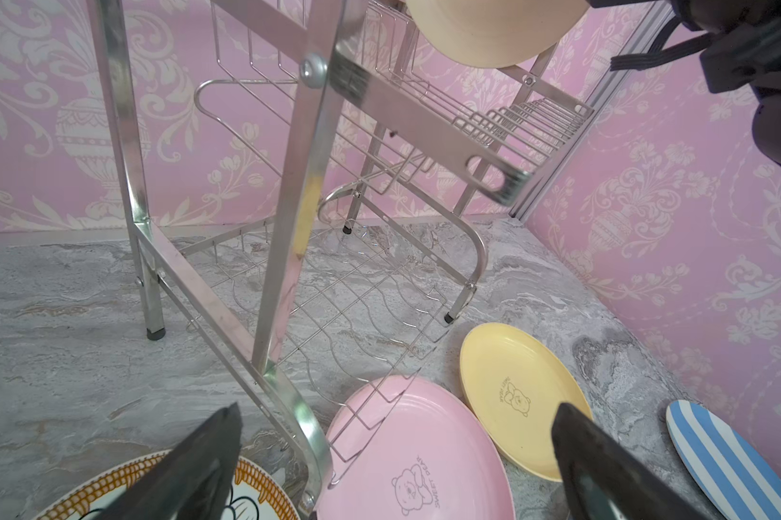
**After a top-bottom mirror of this image, would the part of the cream plate at (258, 506) sit in the right or left half?**
left

**Suppose you trimmed away the left half of the picture. Would most of the cream plate at (258, 506) remain?**
no

**For a person standing where the camera is and facing the same way, which hand, right or left, is farther from the yellow plate at (516, 379)?**
left

